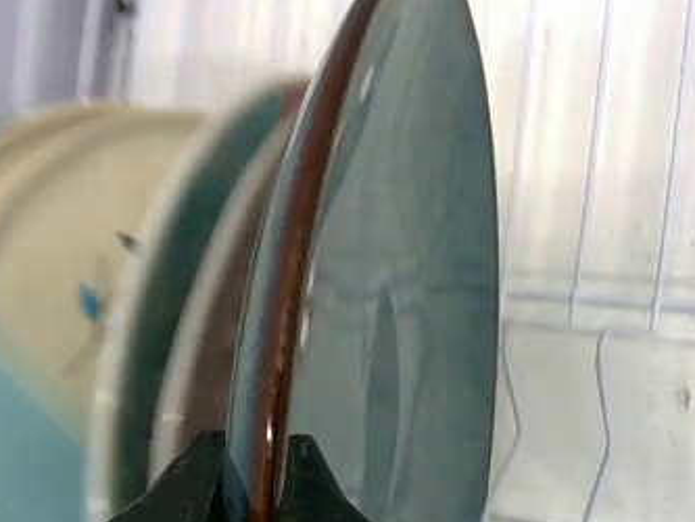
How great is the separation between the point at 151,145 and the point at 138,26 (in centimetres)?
20.7

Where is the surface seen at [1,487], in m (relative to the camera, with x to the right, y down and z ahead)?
(-0.104, 0.067, 0.231)

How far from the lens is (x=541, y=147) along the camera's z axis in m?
0.372

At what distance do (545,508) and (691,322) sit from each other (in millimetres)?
98

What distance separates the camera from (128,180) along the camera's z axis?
10.68 inches

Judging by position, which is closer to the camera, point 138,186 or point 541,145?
point 138,186

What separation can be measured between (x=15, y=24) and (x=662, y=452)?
14.99 inches

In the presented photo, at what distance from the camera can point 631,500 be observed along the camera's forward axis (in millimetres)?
339

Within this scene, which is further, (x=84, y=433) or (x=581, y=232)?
(x=581, y=232)

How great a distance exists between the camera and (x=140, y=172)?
27.5 centimetres

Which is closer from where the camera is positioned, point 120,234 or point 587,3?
point 120,234

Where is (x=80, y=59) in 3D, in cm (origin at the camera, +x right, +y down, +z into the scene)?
(-15.3, -11.5, 47.1)

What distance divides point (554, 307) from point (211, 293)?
0.217 meters

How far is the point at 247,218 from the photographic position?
188 mm

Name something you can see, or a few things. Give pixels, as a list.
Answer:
- upright plate (395, 264)
- white wire dish rack (656, 264)

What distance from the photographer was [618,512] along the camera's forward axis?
0.339m

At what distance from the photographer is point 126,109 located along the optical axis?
28.0cm

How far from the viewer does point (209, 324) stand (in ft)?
0.585
